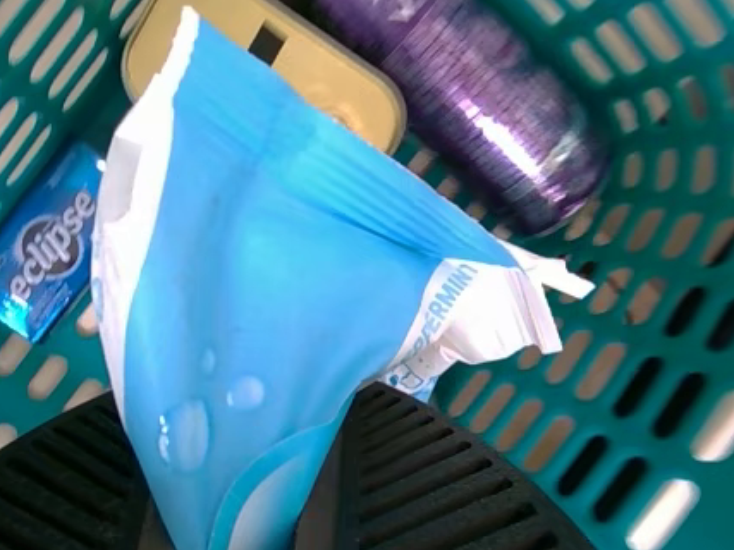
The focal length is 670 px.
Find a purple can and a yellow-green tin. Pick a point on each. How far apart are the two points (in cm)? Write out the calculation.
Purple can: at (477, 86), depth ≈ 25.3 cm
Yellow-green tin: at (272, 43), depth ≈ 24.0 cm
Difference in the image plane ≈ 7.8 cm
Depth difference = 25.3 - 24.0 = 1.3 cm
Distance = sqrt(difference in the image plane^2 + depth difference^2) = sqrt(7.8^2 + 1.3^2) = 7.9 cm
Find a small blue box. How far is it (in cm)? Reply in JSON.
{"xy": [38, 248], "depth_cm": 26.1}
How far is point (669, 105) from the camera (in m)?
0.276
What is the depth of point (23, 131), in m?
0.223
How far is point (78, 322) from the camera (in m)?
0.290
